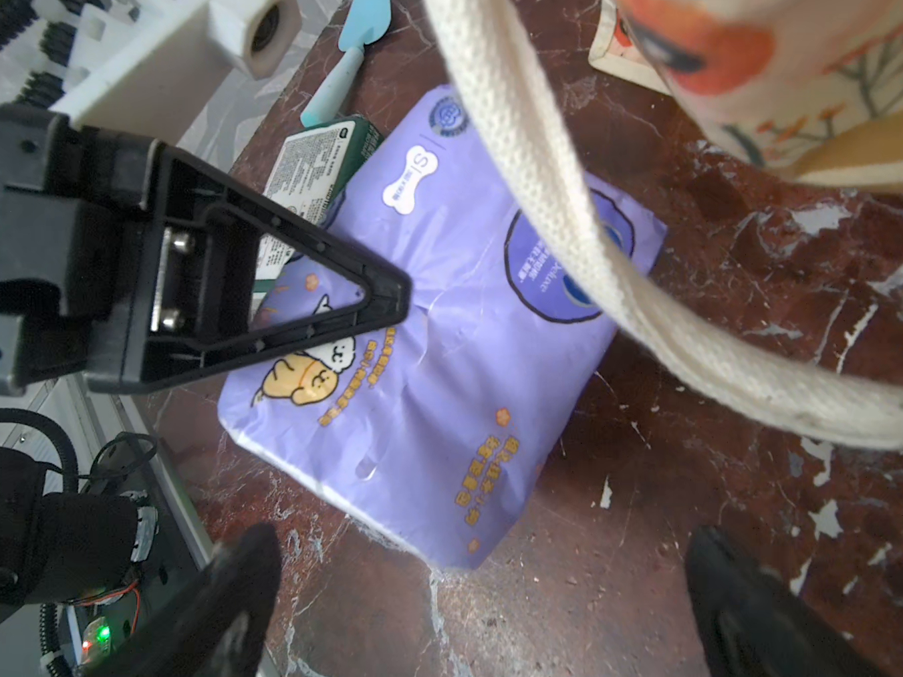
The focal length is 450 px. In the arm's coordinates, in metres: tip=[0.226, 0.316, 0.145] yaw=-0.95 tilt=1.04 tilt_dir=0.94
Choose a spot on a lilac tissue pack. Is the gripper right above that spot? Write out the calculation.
Lilac tissue pack: pixel (416, 419)
Where the gripper would land: (626, 548)
Error right in the image ≈ -0.039 m
Error up in the image ≈ 0.034 m
Image right, in the arm's axes = (cos(yaw), sin(yaw)) = (cos(-0.95), sin(-0.95)) = (0.582, -0.813)
Image up, in the arm's axes = (-sin(yaw), cos(yaw)) = (0.813, 0.582)
Move = error right × image right + error up × image up = -0.039 × (0.582, -0.813) + 0.034 × (0.813, 0.582) = (0.005, 0.051) m
Goal = tip + move = (0.226, 0.316) + (0.005, 0.051) = (0.231, 0.367) m
Length of the move = √(0.005² + 0.051²) = 0.051 m
Lined up (within 0.02 m)? 0.051 ≥ 0.02, so no
